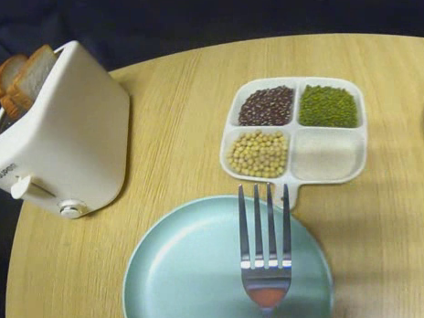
Q1. Distance of the fork at (268, 278) from the lens, in cm? A rough figure will do.
A1. 14

Q2. depth of point (225, 73)
In cm, please. A rough figure will do.
A2. 47

Q3. Could you estimate how far point (144, 222) is from the camera, in cm? A rough figure will do.
A3. 35

Q4. Compared with the plate at (189, 288), is point (26, 212) farther from the camera? Yes or no?
A4. Yes.

Q5. Distance, the plate at (189, 288) to the fork at (268, 278), in cm? A rough figure will do.
A5. 17

Q6. Give me the direct distance from point (26, 212) to point (144, 222). In cm, please. A rough figure will do.
A6. 28

Q7. Of point (195, 113) and point (384, 115), which sits deeper in the scene?
A7. point (195, 113)

